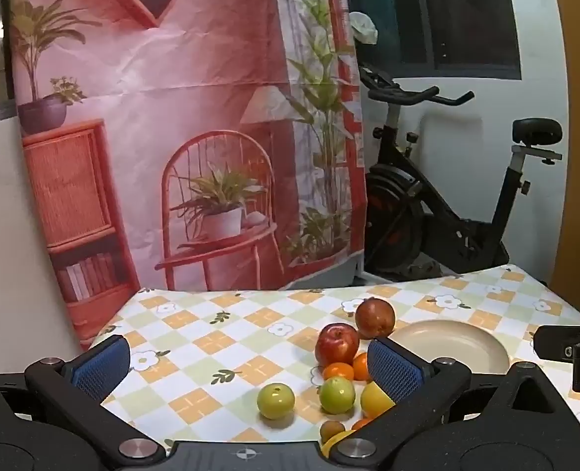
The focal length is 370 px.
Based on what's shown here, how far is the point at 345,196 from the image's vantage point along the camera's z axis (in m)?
1.502

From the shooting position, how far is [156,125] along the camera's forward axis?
3.012 feet

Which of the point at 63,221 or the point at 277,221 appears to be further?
the point at 277,221

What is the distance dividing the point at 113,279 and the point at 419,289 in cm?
75.5

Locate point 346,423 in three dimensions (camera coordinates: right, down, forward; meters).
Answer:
(0.074, 0.226, 0.408)

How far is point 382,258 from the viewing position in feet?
5.609

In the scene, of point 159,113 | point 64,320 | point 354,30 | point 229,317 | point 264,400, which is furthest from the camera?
point 354,30

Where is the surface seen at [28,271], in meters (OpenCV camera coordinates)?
(-0.834, 0.111, 0.979)

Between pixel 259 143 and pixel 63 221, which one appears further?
pixel 259 143

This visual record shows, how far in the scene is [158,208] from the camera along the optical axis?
971 mm

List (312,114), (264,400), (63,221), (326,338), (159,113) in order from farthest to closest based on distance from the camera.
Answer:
(312,114), (159,113), (63,221), (326,338), (264,400)

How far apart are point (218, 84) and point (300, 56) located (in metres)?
0.364

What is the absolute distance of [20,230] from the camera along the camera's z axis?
3.085 feet

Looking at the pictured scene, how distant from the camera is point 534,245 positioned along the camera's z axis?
140.0 centimetres

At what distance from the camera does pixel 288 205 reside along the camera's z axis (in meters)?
1.308

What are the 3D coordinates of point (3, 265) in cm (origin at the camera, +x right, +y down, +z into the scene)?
(-89.9, 8.8, 91.6)

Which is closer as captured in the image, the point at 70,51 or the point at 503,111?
the point at 70,51

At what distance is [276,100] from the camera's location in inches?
46.27

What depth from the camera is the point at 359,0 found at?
1.840 meters

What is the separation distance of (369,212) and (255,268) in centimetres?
68.3

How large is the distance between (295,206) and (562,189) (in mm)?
1146

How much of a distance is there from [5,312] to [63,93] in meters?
0.747

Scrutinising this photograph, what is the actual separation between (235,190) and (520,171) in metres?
1.010
